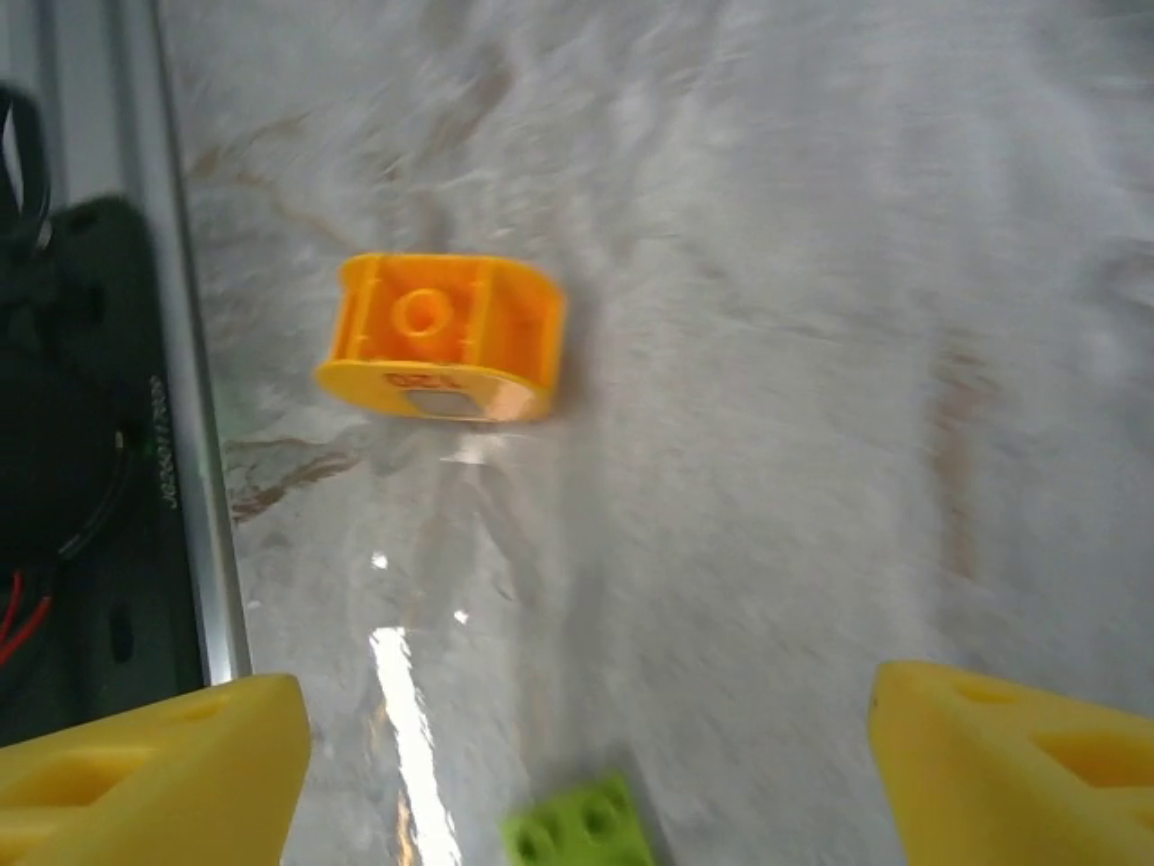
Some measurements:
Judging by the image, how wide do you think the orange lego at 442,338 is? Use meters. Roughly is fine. Something like 0.06 m.
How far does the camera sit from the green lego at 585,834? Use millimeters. Somewhere near 160 mm.
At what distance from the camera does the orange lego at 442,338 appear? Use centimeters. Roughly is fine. 17 cm or so.
